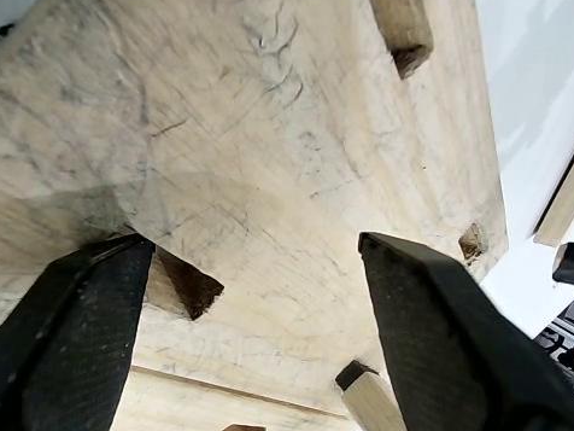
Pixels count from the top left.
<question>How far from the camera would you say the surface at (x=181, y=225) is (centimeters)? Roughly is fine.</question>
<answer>10 cm.</answer>
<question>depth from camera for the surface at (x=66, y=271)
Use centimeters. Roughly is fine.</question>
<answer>7 cm.</answer>
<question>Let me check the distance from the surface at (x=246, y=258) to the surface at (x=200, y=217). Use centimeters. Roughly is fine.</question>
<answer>2 cm.</answer>
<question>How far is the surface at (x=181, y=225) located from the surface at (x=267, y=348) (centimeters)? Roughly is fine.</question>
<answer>6 cm.</answer>
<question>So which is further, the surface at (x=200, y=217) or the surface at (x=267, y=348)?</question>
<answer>The surface at (x=267, y=348).</answer>
